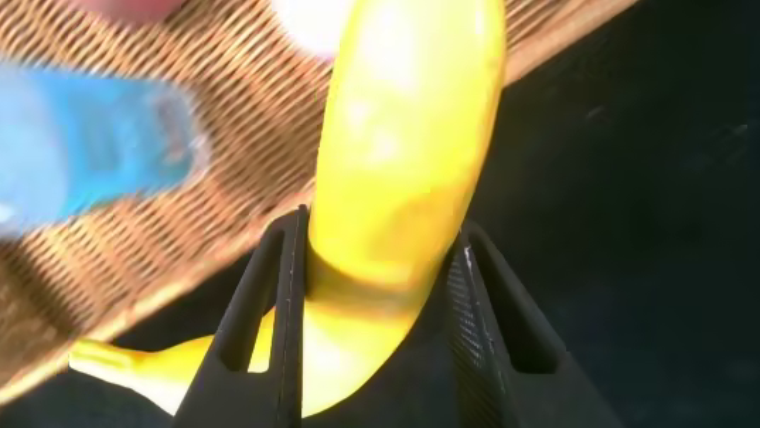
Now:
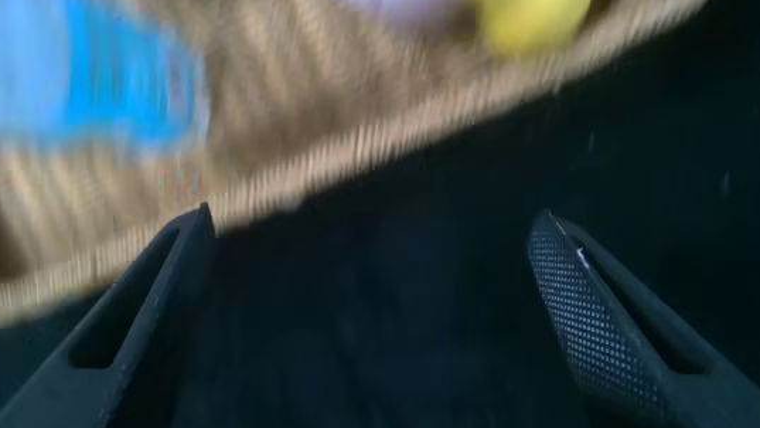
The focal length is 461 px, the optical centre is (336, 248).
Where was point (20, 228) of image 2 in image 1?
[63, 282]
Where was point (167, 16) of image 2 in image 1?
[149, 58]
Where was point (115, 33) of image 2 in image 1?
[103, 107]
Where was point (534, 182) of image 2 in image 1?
[542, 152]
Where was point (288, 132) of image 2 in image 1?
[288, 149]
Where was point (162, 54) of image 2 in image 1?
[151, 107]
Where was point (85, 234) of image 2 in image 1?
[122, 278]
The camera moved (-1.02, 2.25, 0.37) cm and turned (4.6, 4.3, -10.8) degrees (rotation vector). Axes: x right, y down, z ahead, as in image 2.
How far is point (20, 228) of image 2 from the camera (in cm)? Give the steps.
In image 1: (63, 282)
Lens distortion: small
With the camera's turn undone = (63, 282) rotated by (-4.6, -4.3, 10.8) degrees = (7, 264)
Disparity in y = 264 - 228 = 36 px
Pixels from centre = 264 - 248 = 16 px
Depth = (focal length * move down - pixels from centre * move ahead) / disparity = (461 * 2.25 - 16 * 0.37) / 36 = (1037.25 - 5.92) / 36 = 1031.33 / 36 = 28.6 cm
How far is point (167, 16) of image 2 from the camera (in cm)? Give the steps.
In image 1: (149, 58)
Lens distortion: small
With the camera's turn undone = (149, 58) rotated by (-4.6, -4.3, 10.8) degrees = (150, 60)
Disparity in y = 60 - 16 = 44 px
Pixels from centre = 60 - 248 = -188 px
Depth = (focal length * move down - pixels from centre * move ahead) / disparity = (461 * 2.25 - (-188) * 0.37) / 44 = (1037.25 - (-69.56)) / 44 = 1106.81 / 44 = 25.2 cm
